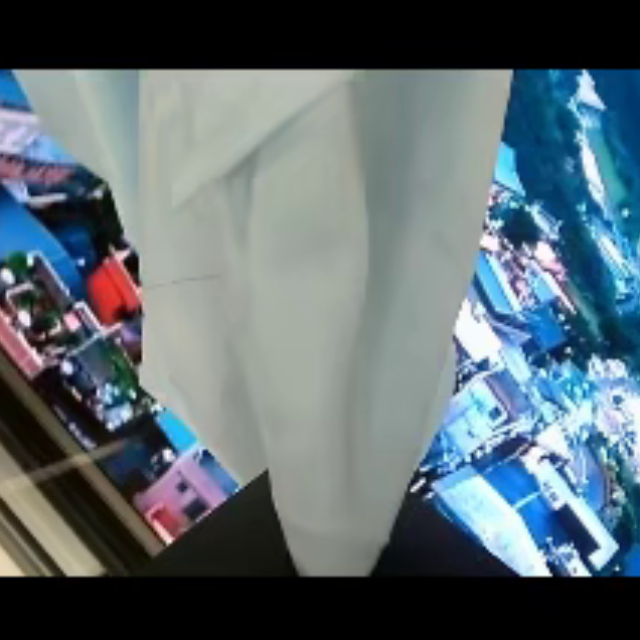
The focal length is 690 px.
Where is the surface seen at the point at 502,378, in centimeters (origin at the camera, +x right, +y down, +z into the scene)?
(13.0, 4.2, 50.4)

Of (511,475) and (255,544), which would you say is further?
(511,475)

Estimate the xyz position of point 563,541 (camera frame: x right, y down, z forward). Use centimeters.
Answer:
(17.3, 15.9, 50.0)

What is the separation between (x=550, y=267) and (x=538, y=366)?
0.071 meters

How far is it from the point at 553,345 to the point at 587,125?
156 mm

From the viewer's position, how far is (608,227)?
0.507m

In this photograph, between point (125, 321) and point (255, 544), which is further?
point (125, 321)

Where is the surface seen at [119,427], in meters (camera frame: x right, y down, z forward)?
(-0.148, 0.079, 0.500)

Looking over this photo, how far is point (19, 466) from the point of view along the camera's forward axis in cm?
49.6

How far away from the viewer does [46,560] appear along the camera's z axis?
1.617ft

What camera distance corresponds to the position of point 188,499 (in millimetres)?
500

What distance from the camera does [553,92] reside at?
1.673 feet

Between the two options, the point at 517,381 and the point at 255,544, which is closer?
the point at 255,544

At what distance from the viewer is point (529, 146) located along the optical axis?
0.509 metres

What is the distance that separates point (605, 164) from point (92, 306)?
379 mm

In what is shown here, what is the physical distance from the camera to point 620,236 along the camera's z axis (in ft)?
1.662

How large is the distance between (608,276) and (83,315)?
37.8 centimetres

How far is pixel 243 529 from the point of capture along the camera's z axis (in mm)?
114

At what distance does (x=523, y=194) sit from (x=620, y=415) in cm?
17.0

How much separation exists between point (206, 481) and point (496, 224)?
0.280 m

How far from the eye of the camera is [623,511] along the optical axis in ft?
1.641
